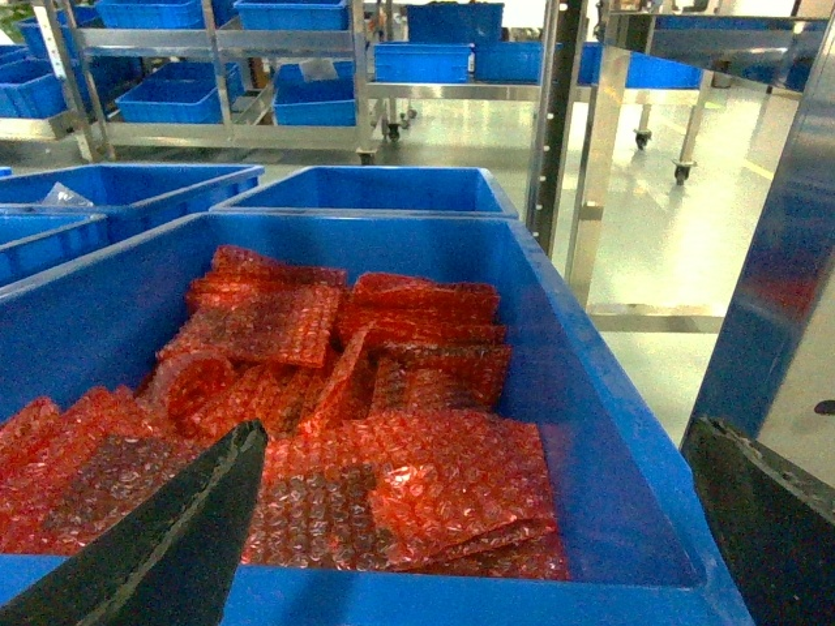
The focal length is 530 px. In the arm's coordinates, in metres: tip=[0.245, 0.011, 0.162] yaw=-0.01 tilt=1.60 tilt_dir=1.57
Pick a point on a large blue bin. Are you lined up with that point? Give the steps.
Large blue bin: at (602, 459)
Where the gripper would land if it went straight down: (460, 604)
Offset right in the picture ≈ 0.060 m
Offset up in the picture ≈ 0.081 m
Picture right, in the arm's axes = (cos(yaw), sin(yaw)) = (cos(-0.01), sin(-0.01)) = (1.000, -0.010)
Picture up, in the arm's axes = (-sin(yaw), cos(yaw)) = (0.010, 1.000)
Move = offset right × picture right + offset up × picture up = 0.060 × (1.000, -0.010) + 0.081 × (0.010, 1.000) = (0.061, 0.080) m
New position = tip + move = (0.245, 0.011) + (0.061, 0.080) = (0.306, 0.091) m
Distance to move = √(0.061² + 0.080²) = 0.101 m
Lined up (within 0.02 m)? 0.101 ≥ 0.02, so no
